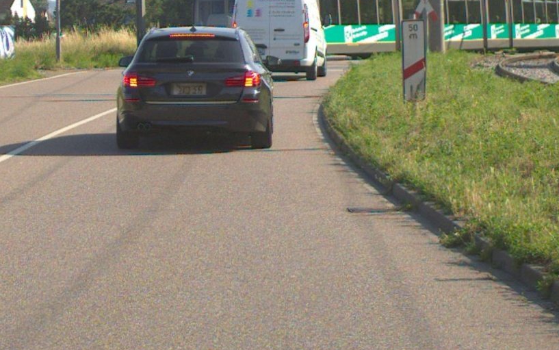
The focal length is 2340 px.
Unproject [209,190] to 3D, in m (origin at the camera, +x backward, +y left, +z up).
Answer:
(-20.87, 0.63, -0.13)

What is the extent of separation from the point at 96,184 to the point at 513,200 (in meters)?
5.69

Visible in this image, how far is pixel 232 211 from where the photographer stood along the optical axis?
1851 centimetres

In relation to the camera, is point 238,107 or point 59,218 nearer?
point 59,218

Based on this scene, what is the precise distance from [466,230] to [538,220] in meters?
1.78

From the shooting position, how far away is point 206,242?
52.5 ft

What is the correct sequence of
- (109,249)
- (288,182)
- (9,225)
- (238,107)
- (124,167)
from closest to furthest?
1. (109,249)
2. (9,225)
3. (288,182)
4. (124,167)
5. (238,107)

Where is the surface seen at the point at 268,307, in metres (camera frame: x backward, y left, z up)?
(-12.50, 0.06, -0.70)

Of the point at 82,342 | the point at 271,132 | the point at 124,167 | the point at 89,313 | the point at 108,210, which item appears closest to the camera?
the point at 82,342

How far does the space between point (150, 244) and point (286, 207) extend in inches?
132

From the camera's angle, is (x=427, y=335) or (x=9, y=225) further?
(x=9, y=225)

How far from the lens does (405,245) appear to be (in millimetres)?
15753

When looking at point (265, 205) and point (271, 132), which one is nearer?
point (265, 205)

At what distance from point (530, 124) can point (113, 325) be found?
1072 centimetres

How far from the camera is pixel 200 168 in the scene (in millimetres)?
23705

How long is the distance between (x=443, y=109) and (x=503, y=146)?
6.66 m

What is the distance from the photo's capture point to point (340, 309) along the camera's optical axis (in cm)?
1240

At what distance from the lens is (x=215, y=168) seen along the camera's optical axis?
77.7 ft

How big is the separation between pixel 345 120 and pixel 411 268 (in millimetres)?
18471

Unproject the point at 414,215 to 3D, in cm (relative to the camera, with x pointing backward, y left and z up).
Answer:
(-1821, -104, -31)

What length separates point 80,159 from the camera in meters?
25.0

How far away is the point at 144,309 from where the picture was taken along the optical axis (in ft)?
40.4

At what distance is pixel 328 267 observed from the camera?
47.6 feet
